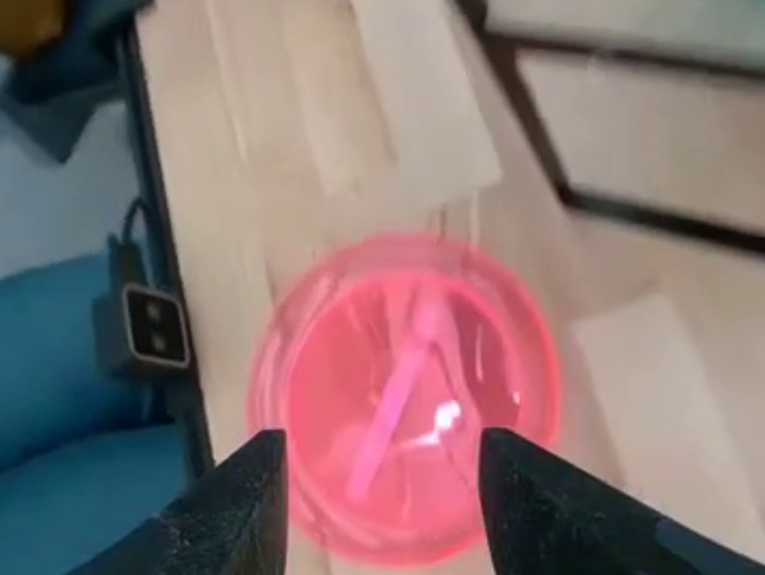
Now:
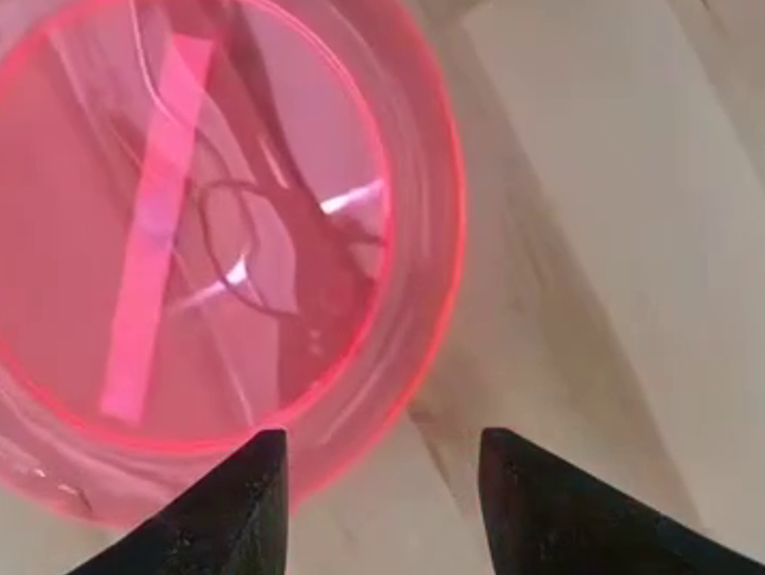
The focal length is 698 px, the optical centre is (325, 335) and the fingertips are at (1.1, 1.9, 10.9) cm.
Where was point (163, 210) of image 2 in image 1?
[400, 394]
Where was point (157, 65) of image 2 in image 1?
[414, 319]
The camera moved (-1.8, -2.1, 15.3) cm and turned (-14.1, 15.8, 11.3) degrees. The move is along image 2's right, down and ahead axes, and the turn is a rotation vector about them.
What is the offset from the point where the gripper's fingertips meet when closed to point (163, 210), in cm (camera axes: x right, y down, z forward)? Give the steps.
Same point in image 1: (400, 394)
Lens distortion: small
With the camera's turn undone = (400, 394) rotated by (14.1, -15.8, -11.3) degrees = (199, 224)
Shift in x = 199 - 163 = 36 px
Pixels from centre = 199 - 325 = -126 px
Depth = (focal length · move right - pixels from centre · move ahead) / shift = (698 · (-1.8) - (-126) · 15.3) / 36 = (-1256.4 - (-1927.8)) / 36 = 671.4 / 36 = 18.6 cm
Right of the camera = (x - centre x) · depth / focal length = (163 - 325) · 18.6 / 698 = -4.3 cm
Down from the camera = (y - centre y) · depth / focal length = (210 - 335) · 18.6 / 698 = -3.3 cm
From the fingertips = (right, down, depth) - fingertips = (-4.3, -3.3, 18.6) - (1.1, 1.9, 10.9) = (-5.4, -5.2, 7.7) cm
Would the fingertips close on that exact spot? no
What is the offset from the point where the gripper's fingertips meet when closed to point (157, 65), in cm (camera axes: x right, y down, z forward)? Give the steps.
Same point in image 1: (414, 319)
Lens distortion: small
With the camera's turn undone = (414, 319) rotated by (14.1, -15.8, -11.3) degrees = (197, 144)
Shift in y = 144 - 65 = 79 px
Pixels from centre = 144 - 335 = -191 px
Depth = (focal length · move down - pixels from centre · move ahead) / shift = (698 · (-2.1) - (-191) · 15.3) / 79 = (-1465.8 - (-2922.3)) / 79 = 1456.5 / 79 = 18.4 cm
Right of the camera = (x - centre x) · depth / focal length = (157 - 325) · 18.4 / 698 = -4.4 cm
Down from the camera = (y - centre y) · depth / focal length = (65 - 335) · 18.4 / 698 = -7.1 cm
From the fingertips = (right, down, depth) - fingertips = (-4.4, -7.1, 18.4) - (1.1, 1.9, 10.9) = (-5.5, -9.0, 7.5) cm
Would the fingertips close on that exact spot? no
